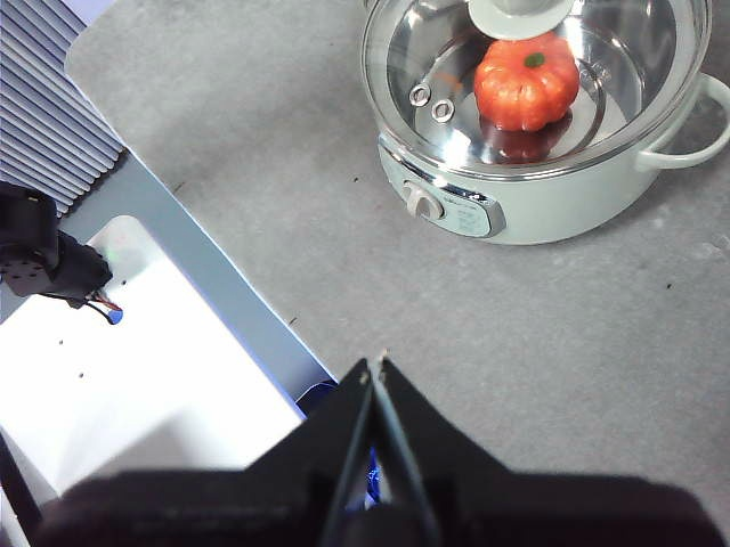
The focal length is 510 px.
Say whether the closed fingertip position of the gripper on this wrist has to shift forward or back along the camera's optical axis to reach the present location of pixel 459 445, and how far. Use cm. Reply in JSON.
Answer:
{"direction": "back", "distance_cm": 4.7}

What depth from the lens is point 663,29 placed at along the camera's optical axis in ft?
1.205

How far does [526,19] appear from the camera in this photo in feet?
1.100

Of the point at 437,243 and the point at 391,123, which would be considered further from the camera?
the point at 437,243

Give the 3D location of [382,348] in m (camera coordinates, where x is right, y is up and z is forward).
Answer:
(0.008, -0.069, 0.464)

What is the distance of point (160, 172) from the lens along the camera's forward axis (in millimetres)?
596

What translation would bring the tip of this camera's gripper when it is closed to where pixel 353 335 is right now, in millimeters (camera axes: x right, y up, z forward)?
(-19, -33, 341)

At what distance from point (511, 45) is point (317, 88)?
0.804ft

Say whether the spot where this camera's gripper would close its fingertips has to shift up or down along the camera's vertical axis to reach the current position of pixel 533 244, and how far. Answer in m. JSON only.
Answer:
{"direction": "up", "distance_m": 0.049}

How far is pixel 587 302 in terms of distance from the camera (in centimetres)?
43.0

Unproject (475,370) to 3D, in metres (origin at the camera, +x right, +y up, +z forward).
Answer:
(0.086, -0.084, 0.437)

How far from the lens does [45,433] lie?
21.66 inches

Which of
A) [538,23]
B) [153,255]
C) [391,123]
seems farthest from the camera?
[153,255]

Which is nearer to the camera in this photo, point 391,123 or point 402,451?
point 402,451

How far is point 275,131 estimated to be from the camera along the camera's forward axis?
0.575m

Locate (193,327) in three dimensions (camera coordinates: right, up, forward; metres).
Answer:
(-0.202, -0.063, 0.576)

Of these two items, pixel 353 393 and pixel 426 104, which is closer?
pixel 353 393

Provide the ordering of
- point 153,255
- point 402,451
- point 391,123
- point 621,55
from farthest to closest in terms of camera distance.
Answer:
1. point 153,255
2. point 621,55
3. point 391,123
4. point 402,451

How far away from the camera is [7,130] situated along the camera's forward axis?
1395 mm

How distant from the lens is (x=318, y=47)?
1.960ft

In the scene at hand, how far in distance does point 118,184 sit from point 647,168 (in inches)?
65.15

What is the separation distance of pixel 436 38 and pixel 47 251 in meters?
0.431

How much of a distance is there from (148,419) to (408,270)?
30.8cm

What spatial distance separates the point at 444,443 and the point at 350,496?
2.0cm

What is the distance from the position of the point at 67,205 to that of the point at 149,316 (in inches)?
52.21

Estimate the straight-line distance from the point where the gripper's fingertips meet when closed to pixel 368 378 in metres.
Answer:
0.019

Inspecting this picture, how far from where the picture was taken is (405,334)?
46.3 centimetres
